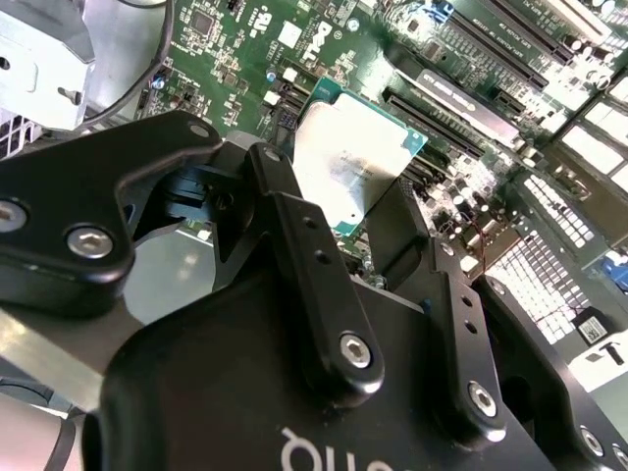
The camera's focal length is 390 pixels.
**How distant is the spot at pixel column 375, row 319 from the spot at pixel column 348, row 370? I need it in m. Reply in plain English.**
The real-world distance between the spot at pixel column 348, row 370 and the spot at pixel column 375, row 319 is approximately 0.03 metres.

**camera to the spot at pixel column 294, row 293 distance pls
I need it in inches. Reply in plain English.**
Seen from the camera, the spot at pixel column 294, row 293 lies at a depth of 3 inches.

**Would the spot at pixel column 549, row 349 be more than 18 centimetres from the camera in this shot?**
No

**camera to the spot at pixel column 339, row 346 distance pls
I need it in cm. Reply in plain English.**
The estimated depth of the spot at pixel column 339, row 346 from the camera is 7 centimetres.

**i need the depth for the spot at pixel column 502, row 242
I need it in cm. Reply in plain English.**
In camera coordinates, the spot at pixel column 502, row 242 has a depth of 33 centimetres.

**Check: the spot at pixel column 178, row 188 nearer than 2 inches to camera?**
No

